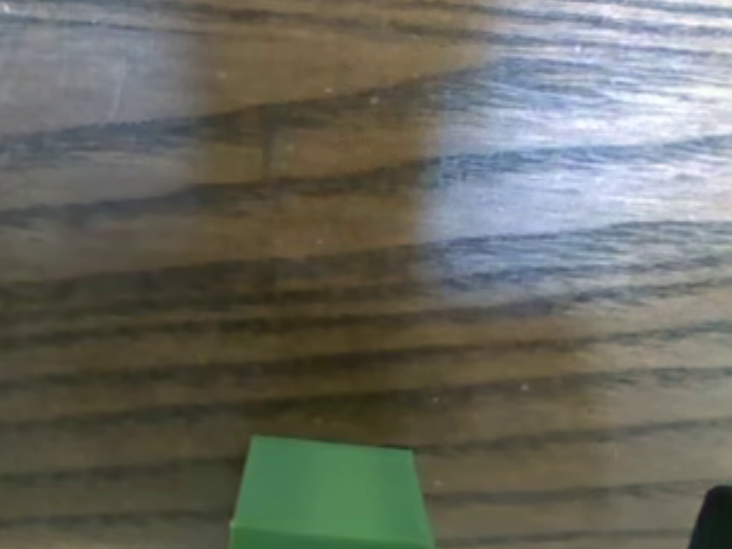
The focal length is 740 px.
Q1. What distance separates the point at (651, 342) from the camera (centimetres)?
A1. 11.8 centimetres

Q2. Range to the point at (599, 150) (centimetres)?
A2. 11.1 centimetres

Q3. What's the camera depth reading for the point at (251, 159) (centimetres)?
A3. 10.8 centimetres

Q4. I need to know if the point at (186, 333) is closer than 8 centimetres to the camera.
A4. no

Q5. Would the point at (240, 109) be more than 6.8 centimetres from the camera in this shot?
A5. yes

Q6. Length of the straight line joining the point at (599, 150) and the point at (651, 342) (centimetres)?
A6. 3.2 centimetres

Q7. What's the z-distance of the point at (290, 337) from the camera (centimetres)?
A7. 11.4 centimetres

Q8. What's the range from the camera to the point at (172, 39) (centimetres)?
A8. 10.4 centimetres

